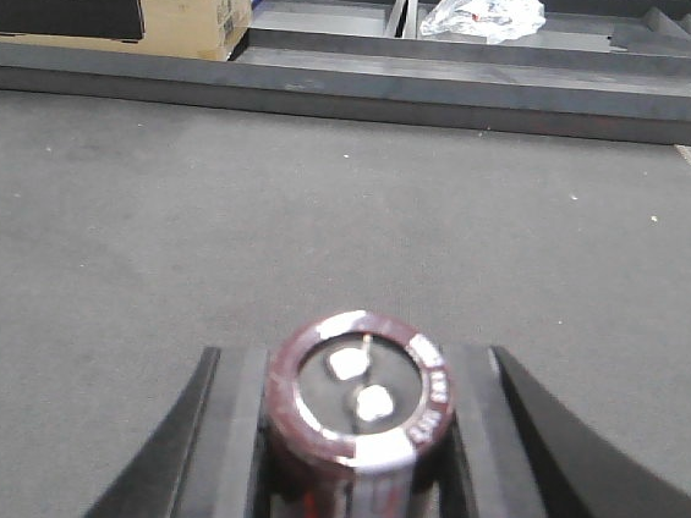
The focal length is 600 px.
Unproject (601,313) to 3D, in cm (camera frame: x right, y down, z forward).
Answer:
(25.6, 5.4, 60.9)

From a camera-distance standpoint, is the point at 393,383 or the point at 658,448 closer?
the point at 393,383

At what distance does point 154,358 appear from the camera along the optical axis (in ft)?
1.816

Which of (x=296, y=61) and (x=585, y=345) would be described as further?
(x=296, y=61)

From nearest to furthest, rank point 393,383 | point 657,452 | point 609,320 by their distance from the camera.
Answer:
1. point 393,383
2. point 657,452
3. point 609,320

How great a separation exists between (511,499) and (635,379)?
527 millimetres

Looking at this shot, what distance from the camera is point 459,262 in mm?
668

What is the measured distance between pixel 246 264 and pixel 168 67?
432 mm

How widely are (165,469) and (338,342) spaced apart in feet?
0.109

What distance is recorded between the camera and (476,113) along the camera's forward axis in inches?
35.43

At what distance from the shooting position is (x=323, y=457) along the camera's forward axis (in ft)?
0.287

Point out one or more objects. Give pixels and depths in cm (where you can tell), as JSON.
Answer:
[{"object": "cylindrical capacitor", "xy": [360, 395], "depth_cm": 9.4}, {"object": "crumpled clear plastic bag", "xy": [491, 11]}]

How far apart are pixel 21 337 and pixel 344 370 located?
1.837 ft

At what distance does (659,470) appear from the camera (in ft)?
1.526

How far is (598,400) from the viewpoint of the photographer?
0.525 m

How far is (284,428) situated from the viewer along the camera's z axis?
0.295 ft

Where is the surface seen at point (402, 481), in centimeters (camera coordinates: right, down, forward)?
(0.8, 3.2, 8.9)

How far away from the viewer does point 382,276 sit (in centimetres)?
64.8
